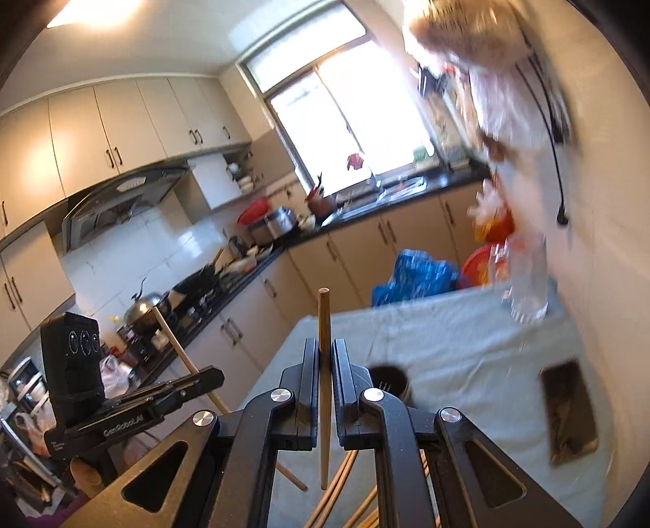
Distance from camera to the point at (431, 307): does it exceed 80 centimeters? no
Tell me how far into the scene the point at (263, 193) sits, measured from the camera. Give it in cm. approximately 218.8 centimeters
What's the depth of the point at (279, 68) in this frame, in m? approximately 1.594 meters
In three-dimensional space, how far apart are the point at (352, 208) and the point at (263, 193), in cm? approximately 96.8 centimeters
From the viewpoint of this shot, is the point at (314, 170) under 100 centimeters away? no
